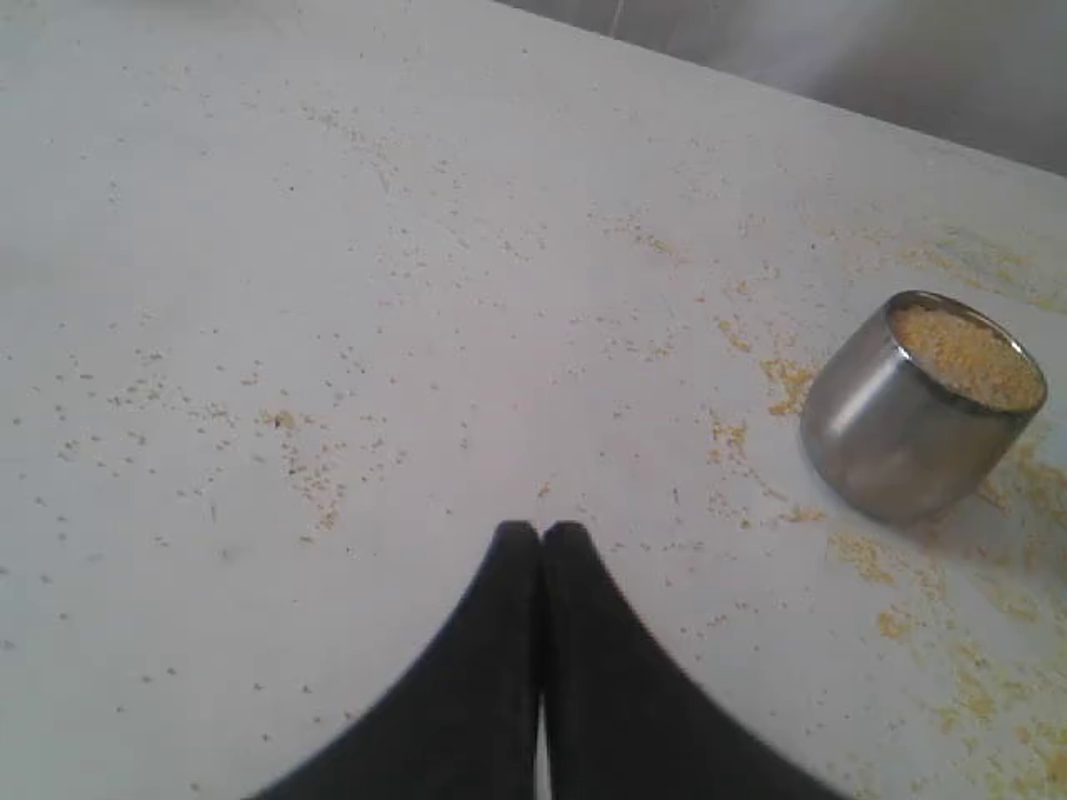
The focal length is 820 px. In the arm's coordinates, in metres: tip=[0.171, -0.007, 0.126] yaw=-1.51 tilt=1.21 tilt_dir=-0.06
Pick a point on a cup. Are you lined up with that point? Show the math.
Cup: at (921, 425)
Going straight down, the gripper lands: below the image
Error right in the image ≈ 0.172 m
Error up in the image ≈ 0.143 m
Image right, in the arm's axes = (cos(yaw), sin(yaw)) = (cos(-1.51), sin(-1.51)) = (0.061, -0.998)
Image up, in the arm's axes = (-sin(yaw), cos(yaw)) = (0.998, 0.061)
Move = error right * image right + error up * image up = 0.172 * (0.061, -0.998) + 0.143 * (0.998, 0.061) = (0.153, -0.163) m
Target = tip + move = (0.171, -0.007) + (0.153, -0.163) = (0.324, -0.170) m
Length of the move = sqrt(0.153^2 + (-0.163)^2) = 0.224 m
Lined up (within 0.02 m)? 0.224 >= 0.02, so no
